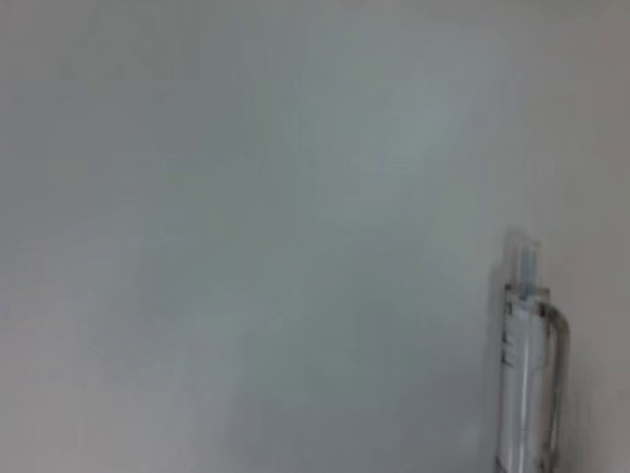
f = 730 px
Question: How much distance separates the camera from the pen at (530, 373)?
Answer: From the viewpoint of this photo, the pen at (530, 373) is 185 millimetres away.

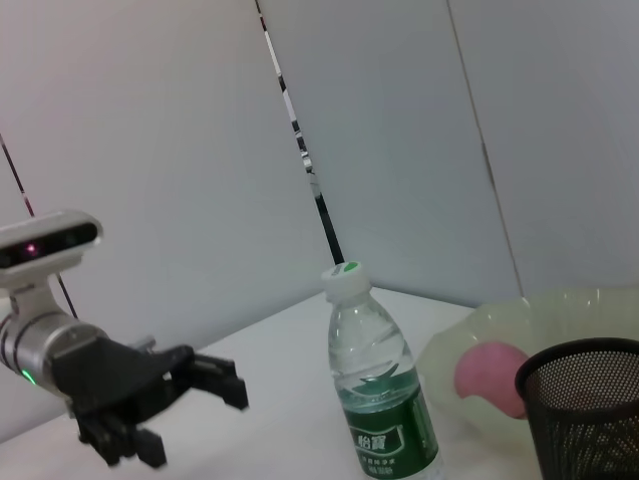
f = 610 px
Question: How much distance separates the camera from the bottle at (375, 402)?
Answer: From the viewpoint of this photo, the bottle at (375, 402) is 412 millimetres away.

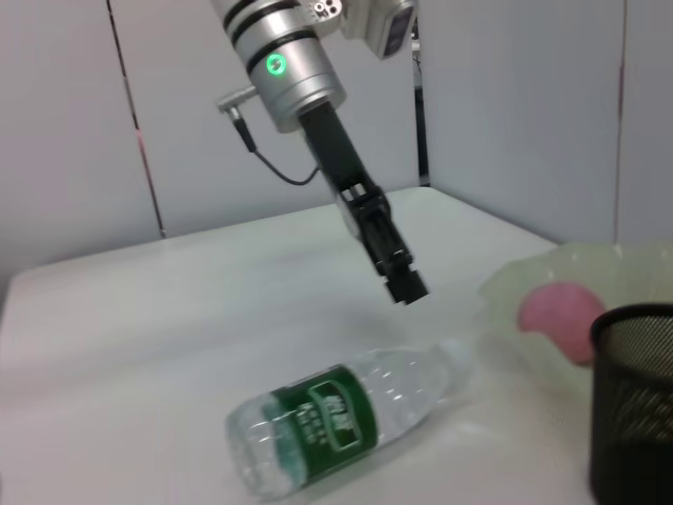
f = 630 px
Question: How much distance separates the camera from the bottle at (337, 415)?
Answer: From the viewpoint of this photo, the bottle at (337, 415) is 389 millimetres away.

